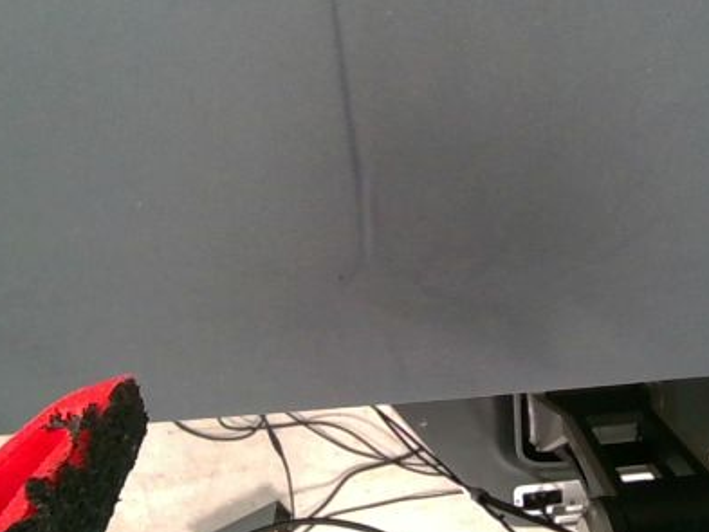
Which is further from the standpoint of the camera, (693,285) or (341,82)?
(693,285)

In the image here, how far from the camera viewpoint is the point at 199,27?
0.245m

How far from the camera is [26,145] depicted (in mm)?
267

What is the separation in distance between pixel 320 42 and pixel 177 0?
0.161 ft

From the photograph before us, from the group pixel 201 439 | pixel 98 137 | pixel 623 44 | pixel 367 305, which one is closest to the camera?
pixel 623 44

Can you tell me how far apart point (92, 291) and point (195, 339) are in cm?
4.5

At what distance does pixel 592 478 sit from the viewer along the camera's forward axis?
58.4 centimetres

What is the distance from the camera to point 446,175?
10.39 inches

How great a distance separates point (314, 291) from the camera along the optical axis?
28.8 cm

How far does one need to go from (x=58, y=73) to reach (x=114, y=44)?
0.92 inches

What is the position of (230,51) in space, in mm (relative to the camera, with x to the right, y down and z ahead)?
(-43, -75, 248)

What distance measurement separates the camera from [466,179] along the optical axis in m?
0.264

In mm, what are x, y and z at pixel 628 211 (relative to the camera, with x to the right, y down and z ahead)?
(107, -21, 266)

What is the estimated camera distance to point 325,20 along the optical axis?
0.242m

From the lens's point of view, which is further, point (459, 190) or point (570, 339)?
point (570, 339)

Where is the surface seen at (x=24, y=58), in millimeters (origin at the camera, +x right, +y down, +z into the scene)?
(-114, -72, 254)

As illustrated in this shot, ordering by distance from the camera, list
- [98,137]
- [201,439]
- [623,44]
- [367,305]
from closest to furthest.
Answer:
1. [623,44]
2. [98,137]
3. [367,305]
4. [201,439]

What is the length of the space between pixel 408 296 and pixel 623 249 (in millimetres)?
88

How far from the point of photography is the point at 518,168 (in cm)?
26.1

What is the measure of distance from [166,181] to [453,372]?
14.0 centimetres

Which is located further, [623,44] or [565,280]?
[565,280]

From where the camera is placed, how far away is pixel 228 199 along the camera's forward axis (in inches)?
10.72

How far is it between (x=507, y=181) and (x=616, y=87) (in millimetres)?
52
